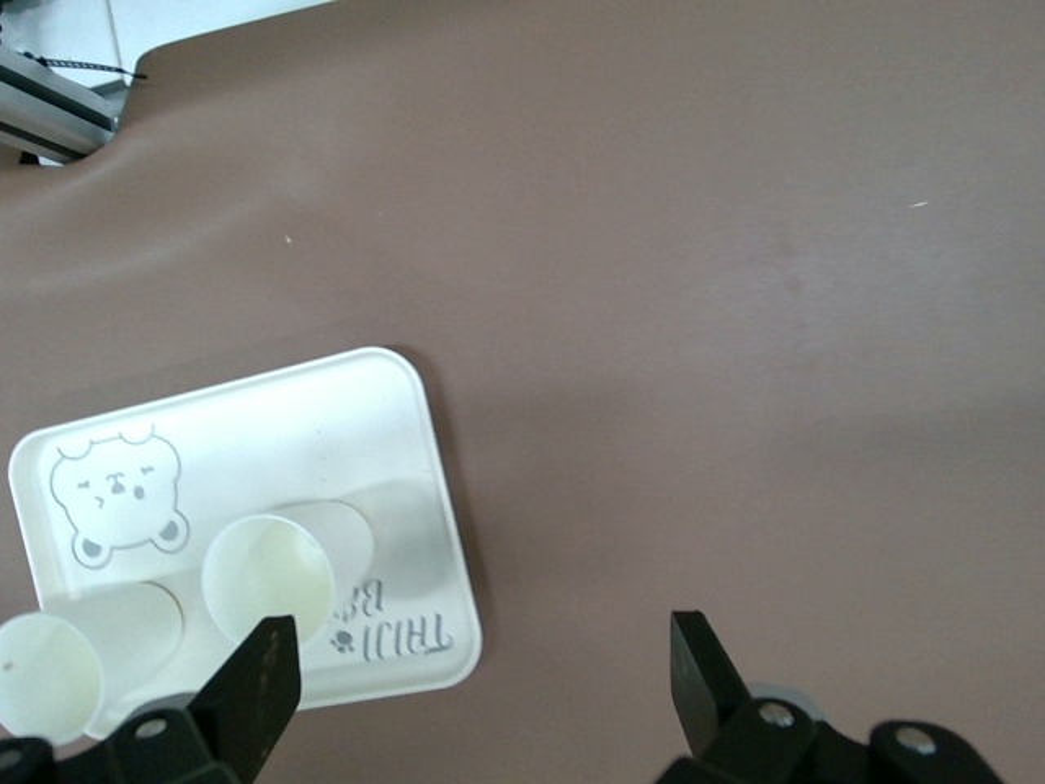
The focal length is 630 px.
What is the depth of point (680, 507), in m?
0.38
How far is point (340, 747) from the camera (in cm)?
42.3
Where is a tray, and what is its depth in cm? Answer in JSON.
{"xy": [335, 428], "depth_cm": 41.2}
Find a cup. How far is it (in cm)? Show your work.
Pixel: (71, 657)
Endpoints: (72, 602), (102, 708)
Size in pixels = √((102 - 72)² + (708 - 602)²) = 110 px
Actual size ≈ 6.6 cm
Distance from the camera = focal length · actual size / size in pixels = 630 · 6.6 / 110 = 37.8 cm
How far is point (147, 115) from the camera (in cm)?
42.4
